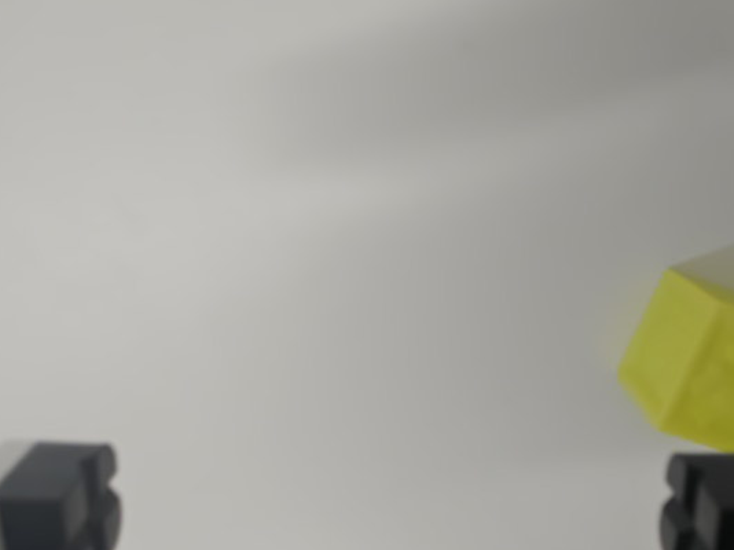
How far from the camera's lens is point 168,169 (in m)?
0.30

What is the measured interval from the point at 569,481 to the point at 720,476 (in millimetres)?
248

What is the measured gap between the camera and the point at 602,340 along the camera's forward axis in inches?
12.14

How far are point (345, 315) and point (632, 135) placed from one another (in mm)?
144

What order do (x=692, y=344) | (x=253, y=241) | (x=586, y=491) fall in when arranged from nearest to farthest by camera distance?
(x=692, y=344) < (x=253, y=241) < (x=586, y=491)

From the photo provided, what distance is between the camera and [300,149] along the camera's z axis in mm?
293

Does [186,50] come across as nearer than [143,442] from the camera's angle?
Yes

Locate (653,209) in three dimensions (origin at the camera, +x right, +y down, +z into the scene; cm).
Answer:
(12.1, -2.8, 29.1)

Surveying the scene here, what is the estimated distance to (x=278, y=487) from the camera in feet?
1.10

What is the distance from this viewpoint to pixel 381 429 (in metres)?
0.33

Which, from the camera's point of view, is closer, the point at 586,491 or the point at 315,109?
the point at 315,109

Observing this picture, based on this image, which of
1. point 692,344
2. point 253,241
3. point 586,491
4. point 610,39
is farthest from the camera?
point 586,491

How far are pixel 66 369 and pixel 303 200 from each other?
13.5cm

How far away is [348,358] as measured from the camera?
0.32m

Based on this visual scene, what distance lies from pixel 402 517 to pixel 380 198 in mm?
157

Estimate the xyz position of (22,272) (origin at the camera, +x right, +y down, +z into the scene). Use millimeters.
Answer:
(-151, -1, 314)

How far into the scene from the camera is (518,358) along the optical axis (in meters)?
0.31

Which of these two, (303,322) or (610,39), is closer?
(610,39)

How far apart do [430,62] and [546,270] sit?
3.96 inches

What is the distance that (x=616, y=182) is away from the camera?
11.38 inches

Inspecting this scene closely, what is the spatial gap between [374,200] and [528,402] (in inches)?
4.62

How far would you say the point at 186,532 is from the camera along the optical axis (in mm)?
345

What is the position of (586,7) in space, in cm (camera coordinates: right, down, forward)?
(8.6, -10.5, 27.2)
